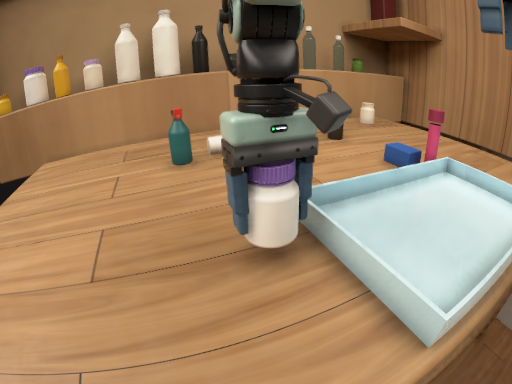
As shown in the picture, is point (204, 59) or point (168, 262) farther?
point (204, 59)

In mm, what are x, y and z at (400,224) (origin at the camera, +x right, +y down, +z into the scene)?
(233, 52, 384)

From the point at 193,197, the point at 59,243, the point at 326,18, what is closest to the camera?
the point at 59,243

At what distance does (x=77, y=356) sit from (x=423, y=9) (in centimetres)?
196.5

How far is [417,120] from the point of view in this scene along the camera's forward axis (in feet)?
4.720

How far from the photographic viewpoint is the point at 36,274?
295mm

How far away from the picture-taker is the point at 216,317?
0.839 ft

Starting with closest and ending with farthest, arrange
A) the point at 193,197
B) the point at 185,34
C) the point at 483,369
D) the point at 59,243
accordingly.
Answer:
1. the point at 59,243
2. the point at 193,197
3. the point at 483,369
4. the point at 185,34

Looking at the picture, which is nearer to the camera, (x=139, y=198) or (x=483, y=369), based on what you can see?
(x=139, y=198)

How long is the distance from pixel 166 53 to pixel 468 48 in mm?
1506

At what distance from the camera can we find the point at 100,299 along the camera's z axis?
269 mm

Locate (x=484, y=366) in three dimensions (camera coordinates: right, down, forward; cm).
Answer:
(96.0, 73.3, 64.6)

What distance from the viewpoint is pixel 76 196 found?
21.56 inches

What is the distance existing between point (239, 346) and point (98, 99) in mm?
1061

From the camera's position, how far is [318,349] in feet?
0.702

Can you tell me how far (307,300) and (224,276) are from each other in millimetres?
105

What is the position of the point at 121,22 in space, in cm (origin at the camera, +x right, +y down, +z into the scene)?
(-62.7, -79.1, 95.6)

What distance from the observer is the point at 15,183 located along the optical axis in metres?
1.492

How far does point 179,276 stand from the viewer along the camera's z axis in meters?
0.314

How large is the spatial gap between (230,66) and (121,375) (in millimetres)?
313

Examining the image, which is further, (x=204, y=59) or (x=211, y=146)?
(x=204, y=59)

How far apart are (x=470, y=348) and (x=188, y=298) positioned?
1.253 m

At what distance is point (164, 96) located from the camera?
1006 mm
